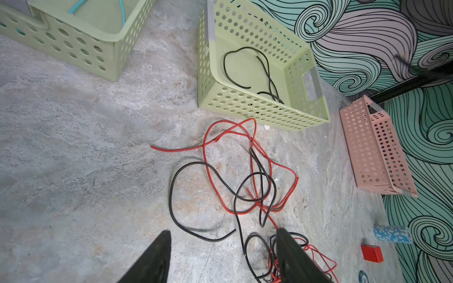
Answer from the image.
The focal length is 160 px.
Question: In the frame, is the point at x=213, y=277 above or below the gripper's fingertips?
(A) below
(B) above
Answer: A

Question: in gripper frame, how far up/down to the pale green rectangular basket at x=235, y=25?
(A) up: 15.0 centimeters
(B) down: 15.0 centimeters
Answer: A

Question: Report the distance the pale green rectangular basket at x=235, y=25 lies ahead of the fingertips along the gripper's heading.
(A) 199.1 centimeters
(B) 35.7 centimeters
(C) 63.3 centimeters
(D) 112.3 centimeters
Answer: B

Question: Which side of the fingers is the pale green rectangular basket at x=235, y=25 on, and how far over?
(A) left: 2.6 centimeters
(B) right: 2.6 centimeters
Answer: B

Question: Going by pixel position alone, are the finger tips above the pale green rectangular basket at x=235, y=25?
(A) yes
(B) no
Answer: B

